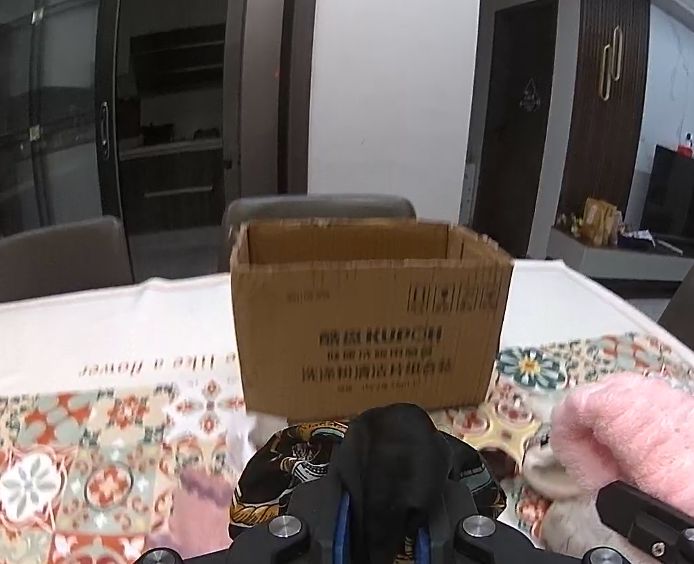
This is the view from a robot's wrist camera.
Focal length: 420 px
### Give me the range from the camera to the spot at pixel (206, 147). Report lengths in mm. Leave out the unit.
3088

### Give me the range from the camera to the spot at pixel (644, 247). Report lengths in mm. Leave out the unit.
2348

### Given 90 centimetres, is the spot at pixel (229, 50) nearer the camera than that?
no

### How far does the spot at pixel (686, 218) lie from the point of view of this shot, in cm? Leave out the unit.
255

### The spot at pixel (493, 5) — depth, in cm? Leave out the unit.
298

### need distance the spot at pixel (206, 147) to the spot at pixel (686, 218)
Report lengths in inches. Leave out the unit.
154

